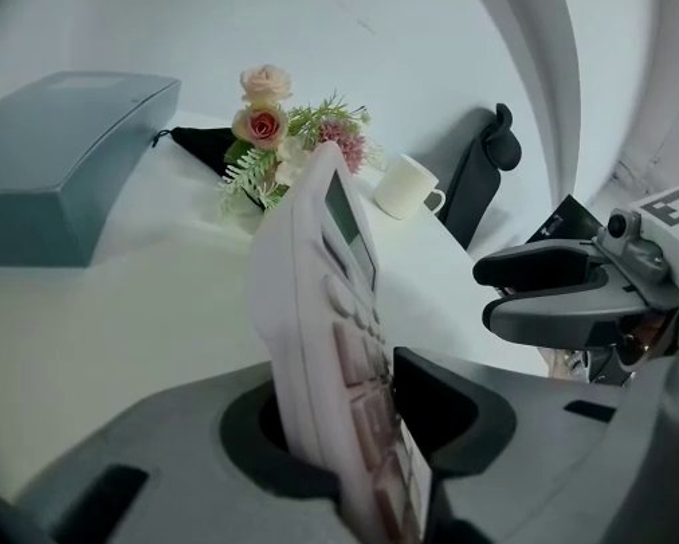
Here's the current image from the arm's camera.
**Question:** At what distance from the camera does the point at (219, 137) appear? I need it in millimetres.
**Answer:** Somewhere near 235 millimetres.

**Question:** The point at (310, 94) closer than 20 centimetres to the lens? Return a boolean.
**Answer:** false

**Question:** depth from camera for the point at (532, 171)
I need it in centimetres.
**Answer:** Around 84.9 centimetres.

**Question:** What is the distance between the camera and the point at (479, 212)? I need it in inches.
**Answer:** 28.4 inches or so.

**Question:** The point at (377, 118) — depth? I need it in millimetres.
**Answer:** Close to 432 millimetres.

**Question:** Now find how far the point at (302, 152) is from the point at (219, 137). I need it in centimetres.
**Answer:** Straight line: 18.8 centimetres.

